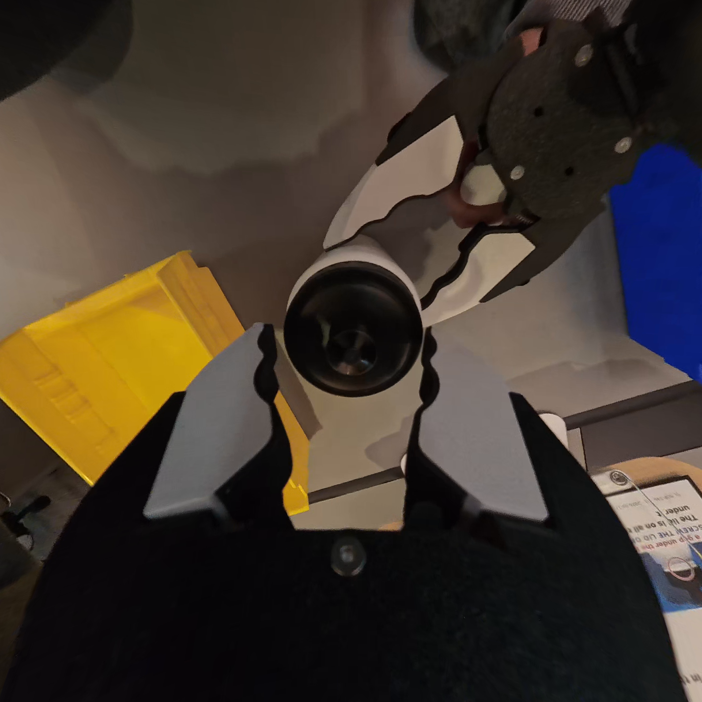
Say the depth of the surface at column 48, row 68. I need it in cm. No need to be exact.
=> 18 cm
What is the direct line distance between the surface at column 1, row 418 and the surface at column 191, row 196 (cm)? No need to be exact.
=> 139 cm
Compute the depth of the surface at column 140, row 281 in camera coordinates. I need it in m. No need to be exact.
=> 0.28 m
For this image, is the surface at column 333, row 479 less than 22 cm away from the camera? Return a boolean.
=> false
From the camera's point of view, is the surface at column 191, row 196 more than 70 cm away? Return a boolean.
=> false
